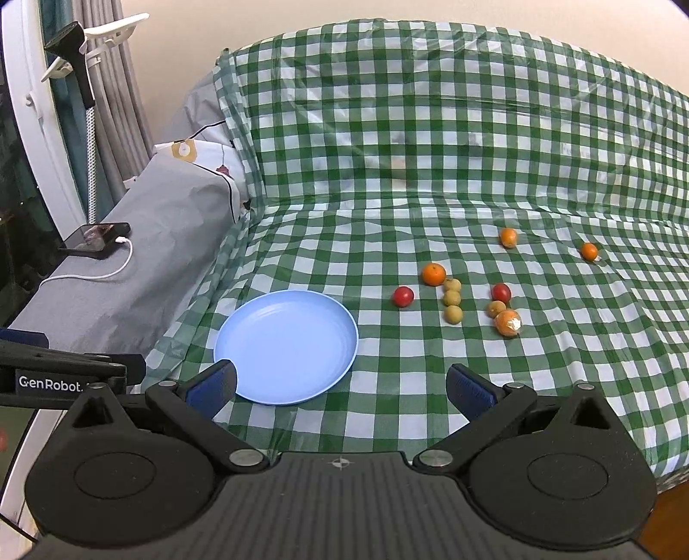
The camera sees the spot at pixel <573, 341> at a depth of 38.8 centimeters.
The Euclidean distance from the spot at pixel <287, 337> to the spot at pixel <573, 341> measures 43.1 centimeters.
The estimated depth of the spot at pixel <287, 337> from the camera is 45.4 centimeters.
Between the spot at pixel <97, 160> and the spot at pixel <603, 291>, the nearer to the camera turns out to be the spot at pixel <603, 291>.
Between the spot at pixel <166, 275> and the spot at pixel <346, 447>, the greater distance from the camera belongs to the spot at pixel <166, 275>.
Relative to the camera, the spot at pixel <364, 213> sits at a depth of 68.6 centimeters.
